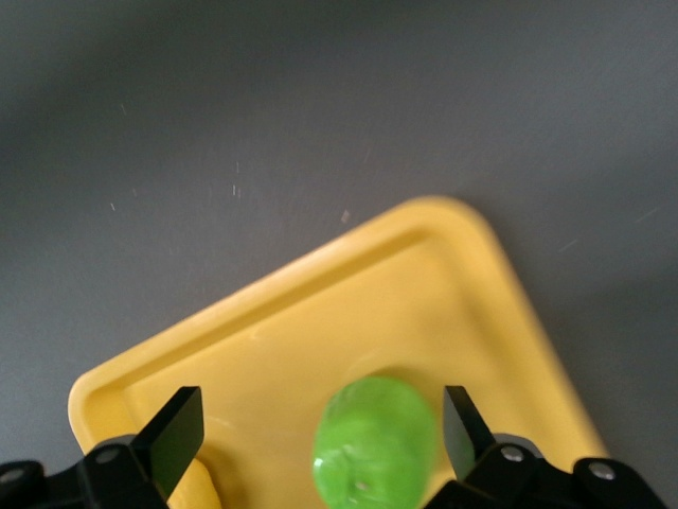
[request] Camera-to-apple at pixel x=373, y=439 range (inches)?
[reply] The apple at pixel x=373, y=439 appears at a camera distance of 7.9 in.
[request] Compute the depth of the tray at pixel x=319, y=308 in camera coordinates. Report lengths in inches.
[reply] Seen from the camera, the tray at pixel x=319, y=308 lies at a depth of 10.8 in.
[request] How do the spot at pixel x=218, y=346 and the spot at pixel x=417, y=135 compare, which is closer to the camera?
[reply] Out of the spot at pixel x=218, y=346 and the spot at pixel x=417, y=135, closest to the camera is the spot at pixel x=417, y=135.
